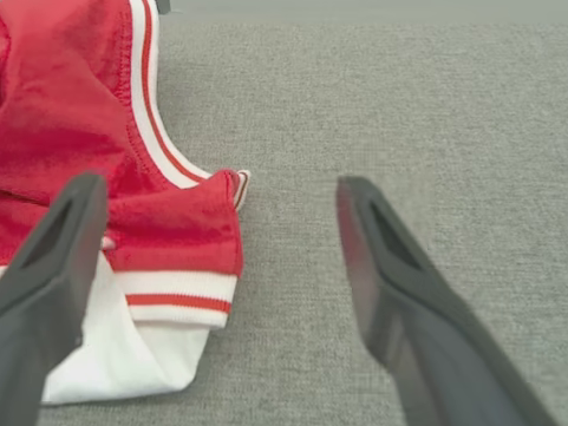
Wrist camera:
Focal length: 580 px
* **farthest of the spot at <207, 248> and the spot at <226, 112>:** The spot at <226, 112>.
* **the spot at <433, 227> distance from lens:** 23.4 centimetres.
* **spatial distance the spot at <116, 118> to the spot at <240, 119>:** 8.1 centimetres.
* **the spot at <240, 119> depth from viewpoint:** 28.2 centimetres.
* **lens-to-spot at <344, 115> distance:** 28.7 centimetres.
